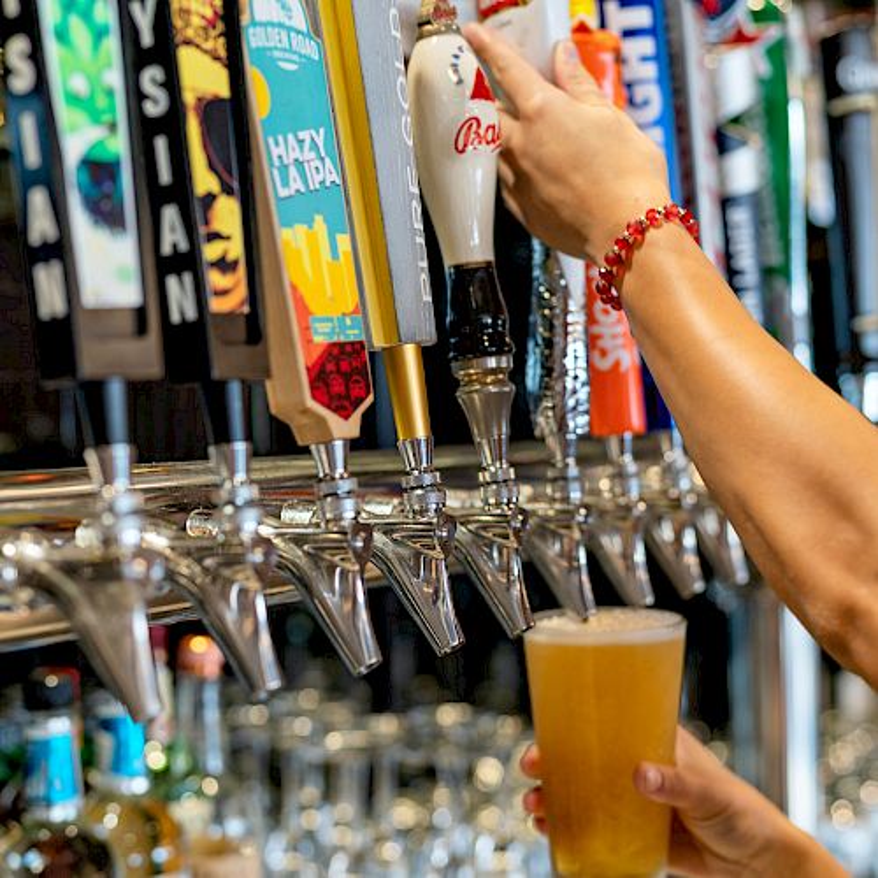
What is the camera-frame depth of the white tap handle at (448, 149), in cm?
107.7
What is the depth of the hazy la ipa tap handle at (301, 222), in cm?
89.9
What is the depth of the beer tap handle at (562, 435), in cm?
123.3
